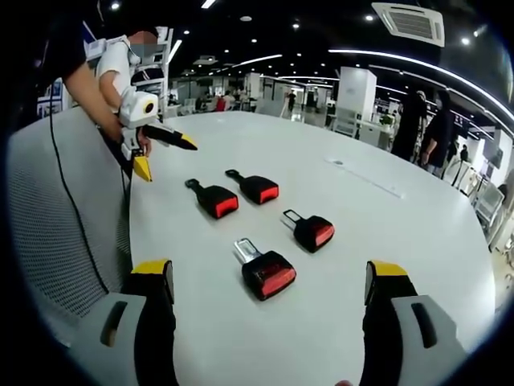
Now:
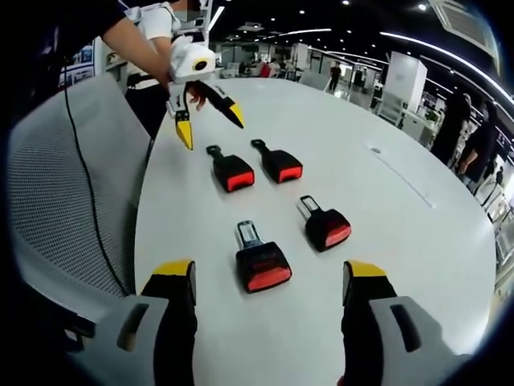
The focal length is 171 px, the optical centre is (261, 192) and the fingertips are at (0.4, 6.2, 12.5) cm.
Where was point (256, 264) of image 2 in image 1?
[264, 271]
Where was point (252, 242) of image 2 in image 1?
[253, 255]
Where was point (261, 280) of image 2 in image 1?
[271, 284]
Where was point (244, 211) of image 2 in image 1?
[236, 232]
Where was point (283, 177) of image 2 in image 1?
[263, 198]
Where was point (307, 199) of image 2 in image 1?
[290, 213]
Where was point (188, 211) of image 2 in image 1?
[183, 239]
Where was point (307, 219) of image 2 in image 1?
[294, 229]
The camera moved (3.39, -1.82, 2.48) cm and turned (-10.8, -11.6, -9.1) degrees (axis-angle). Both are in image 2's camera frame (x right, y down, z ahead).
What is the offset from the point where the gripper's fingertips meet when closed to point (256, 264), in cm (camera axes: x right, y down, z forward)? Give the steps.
Match in image 1: (264, 271)
Lens distortion: small
Without the rotation = (264, 271) rotated by (10.8, 11.6, 9.1) degrees = (288, 238)
Disparity in x = 288 − 256 = 32 px
Pixels from centre = 288 − 261 = 27 px
Depth = (focal length × move right − pixels from centre × move ahead) / disparity = (171 × 3.39 − 27 × 2.48) / 32 = (579.69 − 66.96) / 32 = 512.73 / 32 = 16.0 cm
Right of the camera ≈ -0.5 cm
Down from the camera ≈ 7.2 cm
Offset = (right, down, depth) − fingertips = (-0.5, 7.2, 16.0) − (0.4, 6.2, 12.5) = (-0.9, 1.0, 3.5) cm
Between the fingers? no
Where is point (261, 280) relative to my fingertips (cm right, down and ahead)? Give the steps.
Match in image 1: (271, 284)
Lens distortion: small
Without the rotation = (271, 284) rotated by (10.8, 11.6, 9.1) degrees = (293, 251)
Disparity in x = 293 − 261 = 32 px
Pixels from centre = 293 − 261 = 32 px
Depth = (focal length × move right − pixels from centre × move ahead) / disparity = (171 × 3.39 − 32 × 2.48) / 32 = (579.69 − 79.36) / 32 = 500.33 / 32 = 15.6 cm
Right of the camera ≈ 0.0 cm
Down from the camera ≈ 8.8 cm
Offset = (right, down, depth) − fingertips = (0.0, 8.8, 15.6) − (0.4, 6.2, 12.5) = (-0.4, 2.6, 3.1) cm
Between the fingers? no
